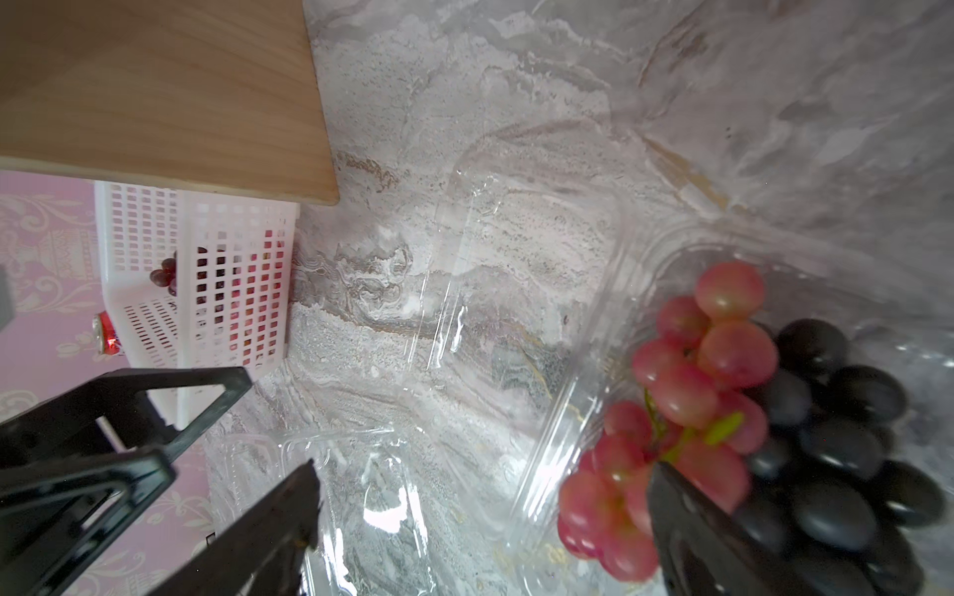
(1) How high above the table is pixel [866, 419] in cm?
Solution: 2.6 centimetres
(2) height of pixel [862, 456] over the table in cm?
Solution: 3.6 centimetres
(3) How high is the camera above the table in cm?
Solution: 18.3 centimetres
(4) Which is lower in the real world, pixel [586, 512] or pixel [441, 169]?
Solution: pixel [441, 169]
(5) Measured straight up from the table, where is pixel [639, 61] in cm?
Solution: 0.0 centimetres
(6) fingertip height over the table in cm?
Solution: 11.1 centimetres
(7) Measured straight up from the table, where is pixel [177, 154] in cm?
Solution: 11.3 centimetres
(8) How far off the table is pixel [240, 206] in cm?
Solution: 6.3 centimetres
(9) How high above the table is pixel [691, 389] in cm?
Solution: 6.3 centimetres
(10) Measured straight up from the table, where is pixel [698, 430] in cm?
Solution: 6.3 centimetres
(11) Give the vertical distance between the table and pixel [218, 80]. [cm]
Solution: 8.2 centimetres
